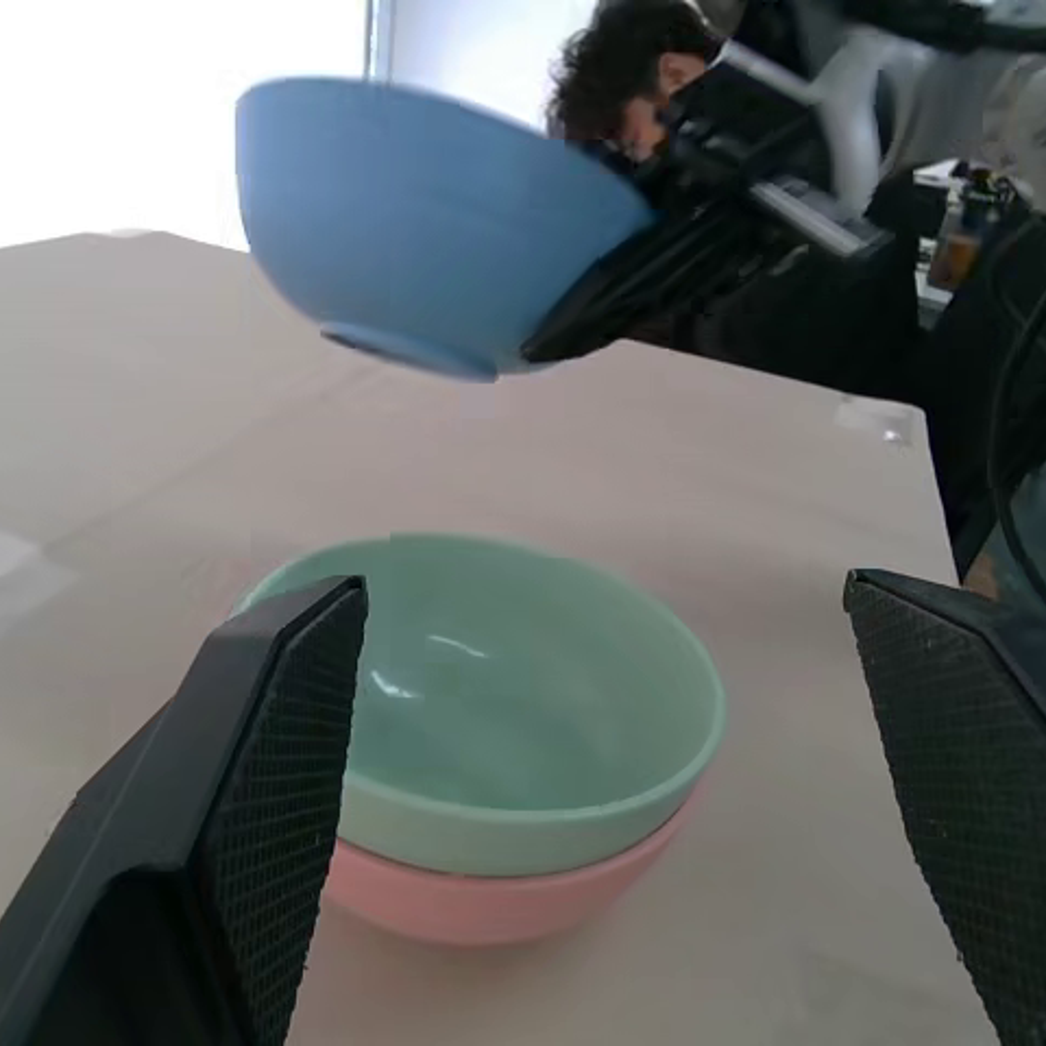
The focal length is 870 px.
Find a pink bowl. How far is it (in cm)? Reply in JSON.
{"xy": [410, 903], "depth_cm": 20.0}
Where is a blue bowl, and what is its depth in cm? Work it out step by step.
Pixel: (421, 223)
Opposite edges: (238, 165), (571, 284)
Apparent size = √((571 - 238)² + (284 - 165)²) = 354 px
True size ≈ 9.7 cm
Depth = focal length · true size / apparent size = 870 · 9.7 / 354 = 23.8 cm
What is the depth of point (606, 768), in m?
0.27
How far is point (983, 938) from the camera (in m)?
0.07
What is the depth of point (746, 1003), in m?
0.23
